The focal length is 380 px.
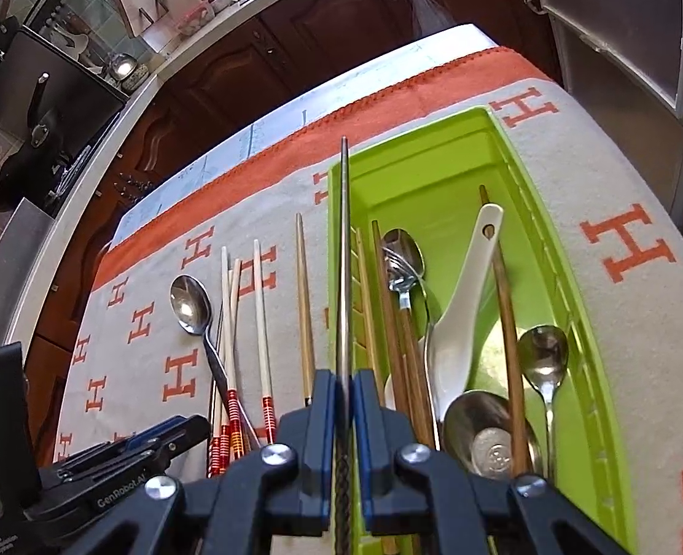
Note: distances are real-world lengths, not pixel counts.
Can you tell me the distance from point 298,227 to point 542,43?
1031mm

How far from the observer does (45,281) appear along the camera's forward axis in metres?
0.497

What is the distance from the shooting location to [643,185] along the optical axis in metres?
0.180

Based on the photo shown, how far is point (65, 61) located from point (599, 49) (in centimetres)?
127.8

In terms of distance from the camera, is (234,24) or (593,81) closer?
(593,81)

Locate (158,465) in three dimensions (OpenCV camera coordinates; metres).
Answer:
(-0.098, 0.101, 0.167)

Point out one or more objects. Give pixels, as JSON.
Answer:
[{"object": "metal chopstick", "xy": [344, 253]}]

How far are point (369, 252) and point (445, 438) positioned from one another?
0.127 meters

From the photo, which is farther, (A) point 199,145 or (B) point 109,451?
(A) point 199,145

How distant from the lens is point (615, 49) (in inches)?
19.14

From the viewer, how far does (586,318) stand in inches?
4.83

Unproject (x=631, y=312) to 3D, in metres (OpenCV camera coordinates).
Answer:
(0.148, 0.017, 0.150)

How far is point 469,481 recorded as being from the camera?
6.7cm

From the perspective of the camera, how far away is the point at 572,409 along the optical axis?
0.471ft

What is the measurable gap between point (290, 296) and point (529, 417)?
185mm

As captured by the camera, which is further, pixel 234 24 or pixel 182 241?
pixel 234 24

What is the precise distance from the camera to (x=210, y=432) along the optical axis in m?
0.240

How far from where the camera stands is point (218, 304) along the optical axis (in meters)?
0.320
